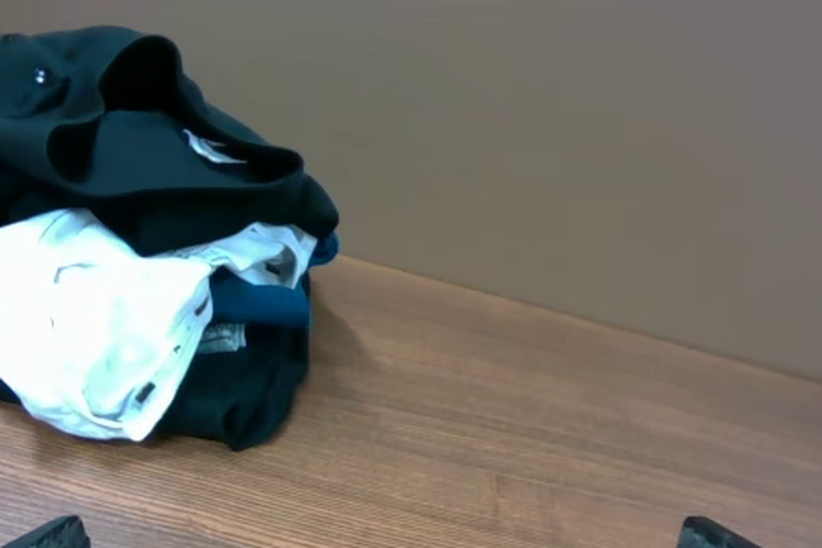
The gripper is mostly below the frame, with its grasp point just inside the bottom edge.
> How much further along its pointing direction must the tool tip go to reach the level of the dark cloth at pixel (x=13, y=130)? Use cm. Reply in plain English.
Along the tool axis, the dark cloth at pixel (x=13, y=130) sits beyond the tool tip by 22.5cm.
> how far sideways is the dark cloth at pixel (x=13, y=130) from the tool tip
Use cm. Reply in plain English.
Measured left/right from the fingertips, the dark cloth at pixel (x=13, y=130) sits 17.8cm left.
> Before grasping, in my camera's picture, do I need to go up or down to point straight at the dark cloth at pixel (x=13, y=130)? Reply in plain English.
In image space, the end effector points at the dark cloth at pixel (x=13, y=130) after moving up.
